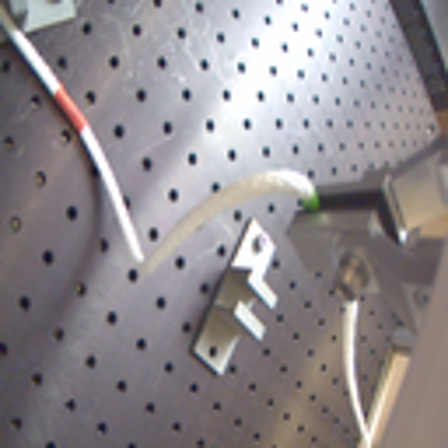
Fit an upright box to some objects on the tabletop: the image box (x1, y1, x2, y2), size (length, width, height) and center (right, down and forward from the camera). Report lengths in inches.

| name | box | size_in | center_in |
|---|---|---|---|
| silver metal bracket | [192, 220, 276, 374] | [3.5, 1.3, 1.1] | [0.6, 1.6, 10.5] |

